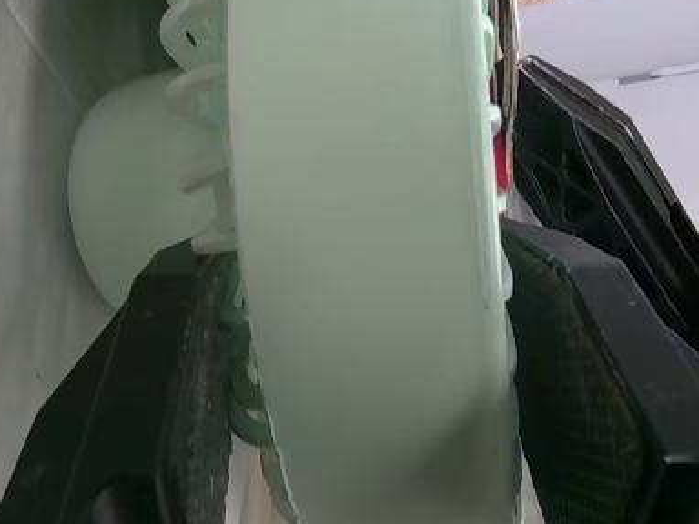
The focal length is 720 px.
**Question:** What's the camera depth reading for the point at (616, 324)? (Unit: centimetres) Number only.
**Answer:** 6.7

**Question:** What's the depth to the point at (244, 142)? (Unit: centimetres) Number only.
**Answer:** 6.9

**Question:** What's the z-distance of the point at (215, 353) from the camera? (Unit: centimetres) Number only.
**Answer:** 7.4

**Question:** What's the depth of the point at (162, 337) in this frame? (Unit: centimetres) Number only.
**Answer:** 6.6

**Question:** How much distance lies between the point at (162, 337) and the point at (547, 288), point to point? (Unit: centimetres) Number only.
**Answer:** 3.8

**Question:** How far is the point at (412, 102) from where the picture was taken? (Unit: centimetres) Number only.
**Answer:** 6.6

